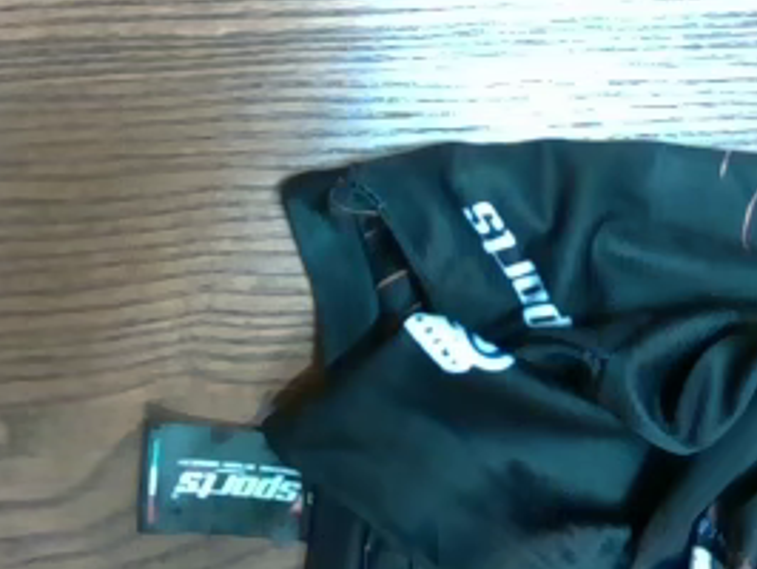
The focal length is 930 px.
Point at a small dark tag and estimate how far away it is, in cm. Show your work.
Position in the image: (220, 490)
Opposite edges: (144, 477), (301, 485)
Span in pixels = √((301 - 144)² + (485 - 477)²) = 157 px
Real span ≈ 4.1 cm
Depth = focal length · real span / span in pixels = 930 · 4.1 / 157 = 24.3 cm
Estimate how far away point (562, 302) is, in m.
0.243
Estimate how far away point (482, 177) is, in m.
0.237
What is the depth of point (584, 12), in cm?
23.8
